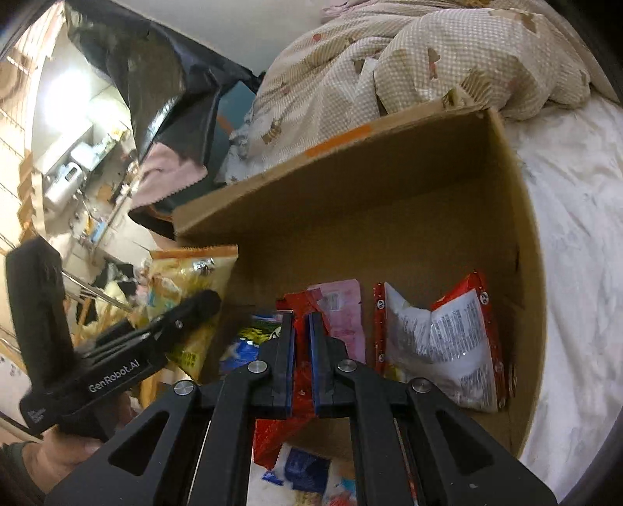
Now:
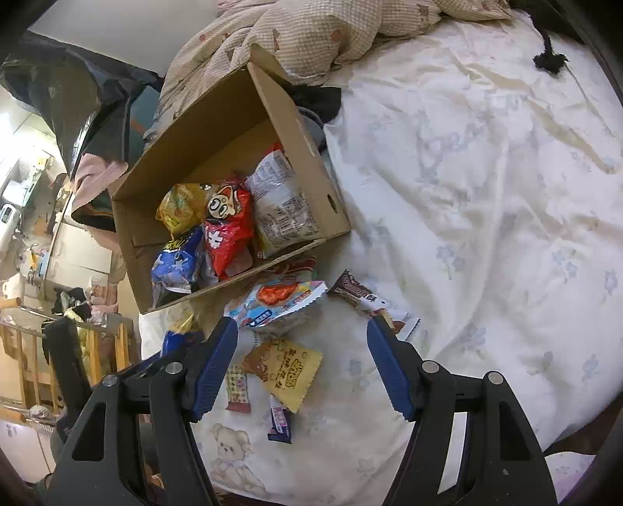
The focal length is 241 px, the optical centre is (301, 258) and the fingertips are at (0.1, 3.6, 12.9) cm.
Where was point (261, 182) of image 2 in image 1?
[442, 344]
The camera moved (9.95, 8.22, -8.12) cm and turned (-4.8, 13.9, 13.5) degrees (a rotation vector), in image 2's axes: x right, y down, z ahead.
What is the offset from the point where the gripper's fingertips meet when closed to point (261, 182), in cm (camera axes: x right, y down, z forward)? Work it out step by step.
In image 1: (442, 344)
Lens distortion: too large to triangulate
Depth ≈ 20.8 cm
Right of the camera ≈ -3.7 cm
Down from the camera ≈ -6.9 cm
Offset = (right, down, depth) - fingertips = (-3.7, -6.9, 20.8) - (0.1, 3.6, 12.9) = (-3.8, -10.5, 7.9) cm
Between the fingers? no
